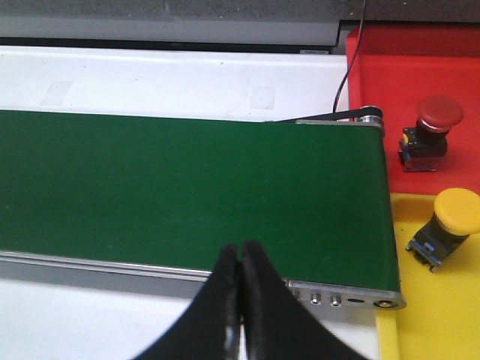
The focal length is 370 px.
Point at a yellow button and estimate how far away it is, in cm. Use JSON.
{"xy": [457, 204], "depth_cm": 27.5}
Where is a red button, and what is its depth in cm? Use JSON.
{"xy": [439, 110], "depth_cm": 32.9}
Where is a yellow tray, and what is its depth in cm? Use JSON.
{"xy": [437, 326], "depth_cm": 29.7}
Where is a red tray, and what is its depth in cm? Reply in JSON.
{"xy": [407, 63], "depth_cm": 47.8}
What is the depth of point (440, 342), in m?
0.291
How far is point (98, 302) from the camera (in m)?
0.335
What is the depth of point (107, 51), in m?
0.551
